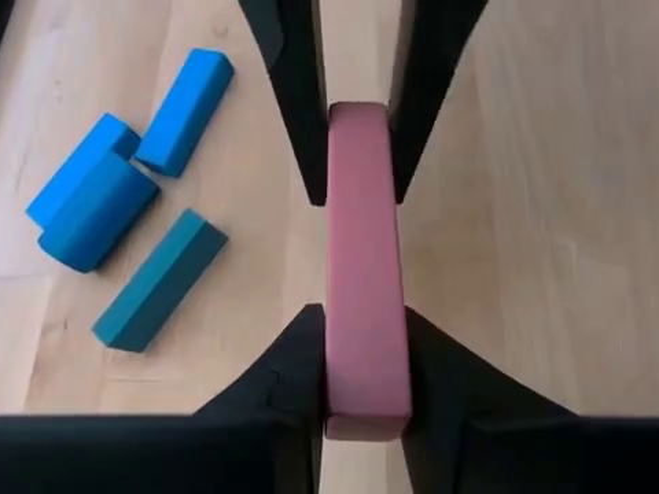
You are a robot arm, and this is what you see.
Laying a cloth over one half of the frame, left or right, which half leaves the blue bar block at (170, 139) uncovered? right
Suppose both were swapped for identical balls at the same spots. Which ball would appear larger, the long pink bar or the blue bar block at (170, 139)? the long pink bar
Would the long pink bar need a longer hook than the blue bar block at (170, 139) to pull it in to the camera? no
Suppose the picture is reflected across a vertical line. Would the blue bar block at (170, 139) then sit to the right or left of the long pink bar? right
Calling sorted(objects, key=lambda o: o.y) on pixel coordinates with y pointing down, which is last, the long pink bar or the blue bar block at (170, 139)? the long pink bar
